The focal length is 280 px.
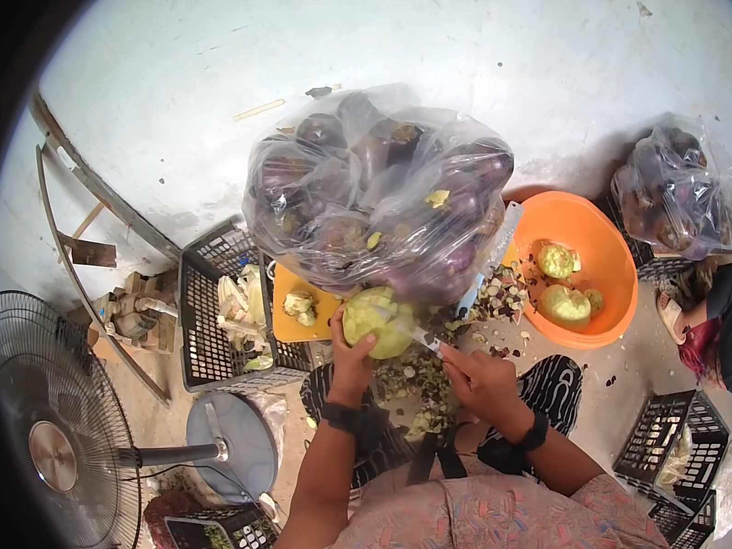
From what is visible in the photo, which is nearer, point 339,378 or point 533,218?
point 339,378

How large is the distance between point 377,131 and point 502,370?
438 mm

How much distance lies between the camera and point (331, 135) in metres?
0.491

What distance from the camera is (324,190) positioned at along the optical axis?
0.410 metres

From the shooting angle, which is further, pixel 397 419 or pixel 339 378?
pixel 397 419

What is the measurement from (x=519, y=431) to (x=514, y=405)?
0.036 metres

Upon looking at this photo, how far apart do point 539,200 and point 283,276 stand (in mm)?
837

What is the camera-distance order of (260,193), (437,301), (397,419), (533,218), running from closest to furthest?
1. (260,193)
2. (437,301)
3. (397,419)
4. (533,218)

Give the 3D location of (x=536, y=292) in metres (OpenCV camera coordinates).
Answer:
(0.566, 0.056, 0.816)

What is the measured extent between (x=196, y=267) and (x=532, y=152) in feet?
3.878

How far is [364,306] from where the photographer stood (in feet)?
1.290

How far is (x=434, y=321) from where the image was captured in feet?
1.837

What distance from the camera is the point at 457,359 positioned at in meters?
0.321

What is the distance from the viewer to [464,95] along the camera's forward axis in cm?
55.2

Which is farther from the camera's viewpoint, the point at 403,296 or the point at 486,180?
the point at 403,296

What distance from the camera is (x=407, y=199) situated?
0.395m

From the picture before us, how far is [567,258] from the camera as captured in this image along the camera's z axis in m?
0.739

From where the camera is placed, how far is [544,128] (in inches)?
24.07

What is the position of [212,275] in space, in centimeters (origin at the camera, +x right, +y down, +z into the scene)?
(-57.3, -0.3, 92.8)

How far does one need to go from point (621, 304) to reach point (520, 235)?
1.408 feet

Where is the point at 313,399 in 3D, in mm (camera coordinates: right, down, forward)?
(-94, 204, 431)

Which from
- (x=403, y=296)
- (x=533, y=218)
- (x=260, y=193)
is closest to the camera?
(x=260, y=193)

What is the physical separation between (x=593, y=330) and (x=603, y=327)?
0.043m
